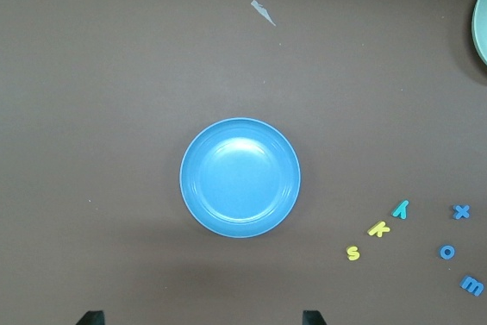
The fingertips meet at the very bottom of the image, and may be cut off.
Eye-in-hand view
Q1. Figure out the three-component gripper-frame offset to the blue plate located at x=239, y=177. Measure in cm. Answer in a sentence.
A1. Reaching the blue plate located at x=239, y=177 means the fingers travel 3.2cm right, 5.1cm up and 40.6cm forward.

